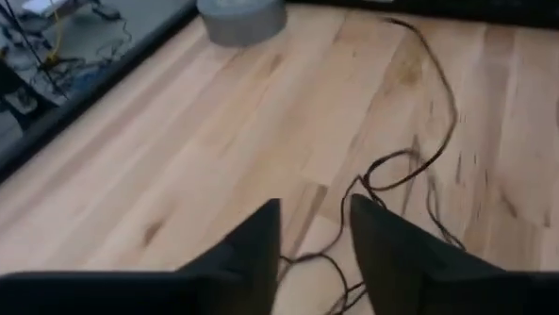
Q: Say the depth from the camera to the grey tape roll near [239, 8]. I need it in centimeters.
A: about 44 centimeters
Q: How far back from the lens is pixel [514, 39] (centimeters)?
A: about 38 centimeters
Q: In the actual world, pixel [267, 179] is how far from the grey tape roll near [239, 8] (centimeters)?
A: about 27 centimeters
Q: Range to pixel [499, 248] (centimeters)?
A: about 23 centimeters
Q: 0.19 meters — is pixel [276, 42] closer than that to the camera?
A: no
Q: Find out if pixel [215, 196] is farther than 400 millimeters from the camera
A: no
